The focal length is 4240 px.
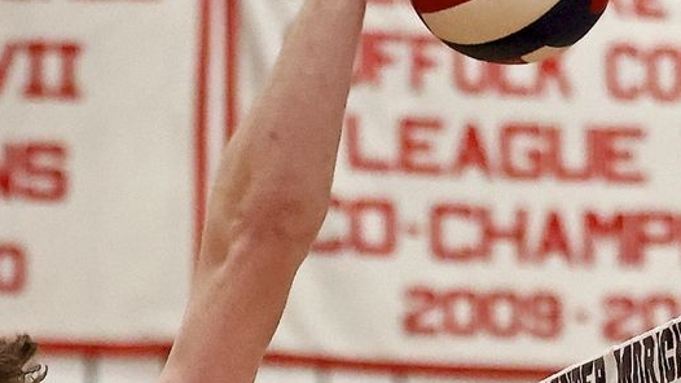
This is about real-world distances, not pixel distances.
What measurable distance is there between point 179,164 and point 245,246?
1283cm

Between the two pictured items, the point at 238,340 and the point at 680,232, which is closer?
the point at 238,340

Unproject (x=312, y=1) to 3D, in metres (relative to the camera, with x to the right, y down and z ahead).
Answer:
(-0.04, -0.26, 5.82)

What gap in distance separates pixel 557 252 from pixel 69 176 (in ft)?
7.10

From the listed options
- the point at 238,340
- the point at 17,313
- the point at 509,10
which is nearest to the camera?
the point at 238,340

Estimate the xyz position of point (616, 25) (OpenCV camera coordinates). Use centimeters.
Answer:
(124, -75, 1904)

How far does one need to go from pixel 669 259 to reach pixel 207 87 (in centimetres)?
217

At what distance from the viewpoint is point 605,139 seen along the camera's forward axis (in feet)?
61.7

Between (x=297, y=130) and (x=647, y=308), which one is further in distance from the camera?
(x=647, y=308)

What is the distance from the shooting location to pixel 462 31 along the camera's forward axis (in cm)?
753

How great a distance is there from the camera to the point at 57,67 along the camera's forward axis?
1835cm

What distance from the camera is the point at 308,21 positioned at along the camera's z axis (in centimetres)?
580

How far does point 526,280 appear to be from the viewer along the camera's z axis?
60.6 ft

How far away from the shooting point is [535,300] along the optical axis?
18460mm

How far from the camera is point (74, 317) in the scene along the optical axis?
59.0ft

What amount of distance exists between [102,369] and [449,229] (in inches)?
65.0

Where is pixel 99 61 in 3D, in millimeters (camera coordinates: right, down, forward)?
(-1041, -561, 18390)

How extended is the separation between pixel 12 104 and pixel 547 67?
2.38 meters

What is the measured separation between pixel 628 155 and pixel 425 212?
3.31 feet

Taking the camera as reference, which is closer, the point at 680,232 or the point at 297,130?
the point at 297,130

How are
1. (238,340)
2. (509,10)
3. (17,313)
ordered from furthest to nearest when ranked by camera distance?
(17,313), (509,10), (238,340)

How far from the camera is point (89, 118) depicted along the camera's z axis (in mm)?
18309

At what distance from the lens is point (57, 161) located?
1820 centimetres
